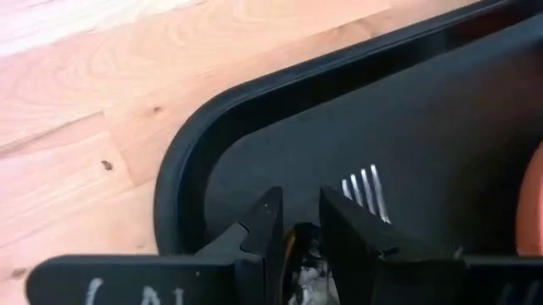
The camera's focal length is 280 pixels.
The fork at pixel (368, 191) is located 0.07 m from the end effector's fingertips.
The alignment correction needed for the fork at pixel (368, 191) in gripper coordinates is 0.05 m to the right and 0.02 m down.
